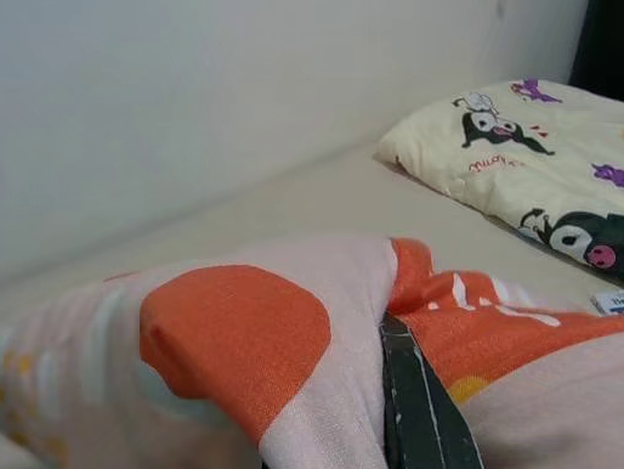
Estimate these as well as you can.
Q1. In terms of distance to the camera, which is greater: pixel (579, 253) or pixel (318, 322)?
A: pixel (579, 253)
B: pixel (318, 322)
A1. A

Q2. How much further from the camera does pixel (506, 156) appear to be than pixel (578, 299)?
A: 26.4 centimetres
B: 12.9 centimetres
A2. A

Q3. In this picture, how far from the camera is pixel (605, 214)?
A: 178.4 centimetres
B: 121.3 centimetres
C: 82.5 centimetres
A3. C

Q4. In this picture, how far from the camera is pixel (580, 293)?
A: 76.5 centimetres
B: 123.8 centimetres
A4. A

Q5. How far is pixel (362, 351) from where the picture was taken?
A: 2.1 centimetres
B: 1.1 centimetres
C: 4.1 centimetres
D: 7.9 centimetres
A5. D

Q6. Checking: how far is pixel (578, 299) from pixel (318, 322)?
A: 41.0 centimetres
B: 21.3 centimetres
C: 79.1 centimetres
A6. C

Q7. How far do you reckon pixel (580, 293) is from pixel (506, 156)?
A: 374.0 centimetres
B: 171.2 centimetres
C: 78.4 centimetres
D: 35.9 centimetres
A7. D

